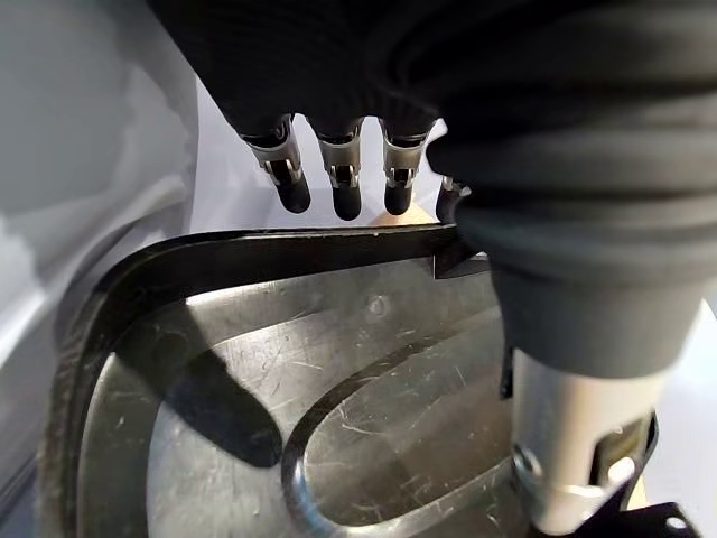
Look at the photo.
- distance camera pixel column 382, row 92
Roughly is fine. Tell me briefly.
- About 7 cm from the camera.
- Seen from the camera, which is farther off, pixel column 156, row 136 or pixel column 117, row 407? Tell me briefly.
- Pixel column 156, row 136, by depth.
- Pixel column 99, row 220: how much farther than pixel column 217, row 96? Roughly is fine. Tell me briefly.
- Close to 4 cm.
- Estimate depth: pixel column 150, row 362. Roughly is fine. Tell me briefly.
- 12 cm, roughly.
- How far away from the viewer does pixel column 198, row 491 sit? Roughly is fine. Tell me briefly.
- Somewhere near 11 cm.
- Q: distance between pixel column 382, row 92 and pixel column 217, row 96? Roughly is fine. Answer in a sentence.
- I get 4 cm.
